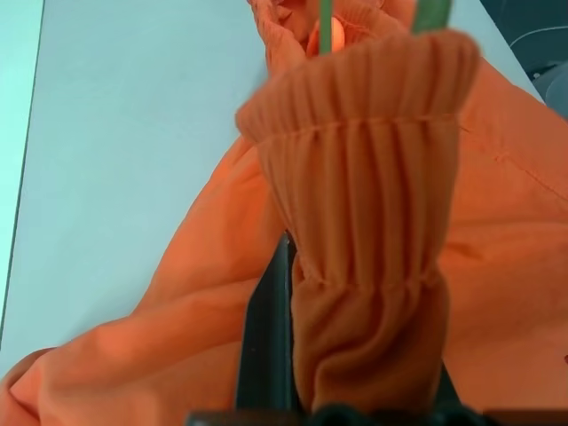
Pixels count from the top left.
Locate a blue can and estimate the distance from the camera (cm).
I don't see any blue can in this image.
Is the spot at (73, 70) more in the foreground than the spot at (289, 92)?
no
